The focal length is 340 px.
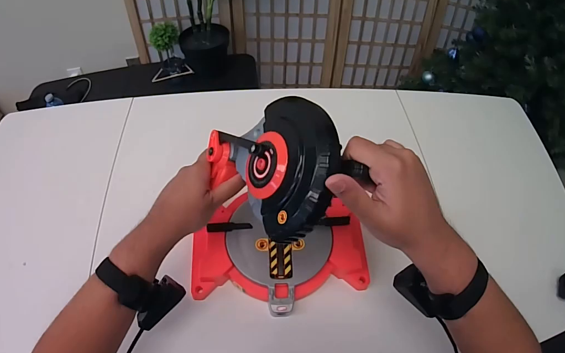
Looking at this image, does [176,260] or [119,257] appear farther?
[176,260]

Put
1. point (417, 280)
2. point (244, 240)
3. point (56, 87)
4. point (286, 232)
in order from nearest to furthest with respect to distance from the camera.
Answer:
point (286, 232) < point (417, 280) < point (244, 240) < point (56, 87)

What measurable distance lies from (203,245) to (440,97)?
2.046 feet

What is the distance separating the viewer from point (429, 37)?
4.217 feet

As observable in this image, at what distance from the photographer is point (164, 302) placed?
1.177 ft

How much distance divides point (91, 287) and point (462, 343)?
40.2 centimetres

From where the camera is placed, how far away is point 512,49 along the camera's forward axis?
29.71 inches

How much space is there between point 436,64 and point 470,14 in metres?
0.286

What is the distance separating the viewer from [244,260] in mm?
457

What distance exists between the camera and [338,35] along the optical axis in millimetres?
1254

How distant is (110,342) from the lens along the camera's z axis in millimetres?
300

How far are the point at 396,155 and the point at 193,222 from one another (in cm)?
22.2

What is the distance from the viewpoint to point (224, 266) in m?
0.452

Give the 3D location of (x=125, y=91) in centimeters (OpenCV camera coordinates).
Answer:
(-57.9, -32.1, 113.8)

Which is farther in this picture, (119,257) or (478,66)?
(478,66)

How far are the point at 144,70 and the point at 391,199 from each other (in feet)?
4.131

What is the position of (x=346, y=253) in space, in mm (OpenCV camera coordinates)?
(93, 109, 472)

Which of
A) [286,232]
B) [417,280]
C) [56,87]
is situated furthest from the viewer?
[56,87]

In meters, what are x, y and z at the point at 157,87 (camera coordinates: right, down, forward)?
(-0.440, -0.319, 1.122)

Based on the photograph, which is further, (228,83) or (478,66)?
(228,83)

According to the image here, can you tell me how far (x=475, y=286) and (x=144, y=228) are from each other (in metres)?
0.349

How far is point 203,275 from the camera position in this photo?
1.457ft

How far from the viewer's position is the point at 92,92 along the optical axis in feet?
3.810
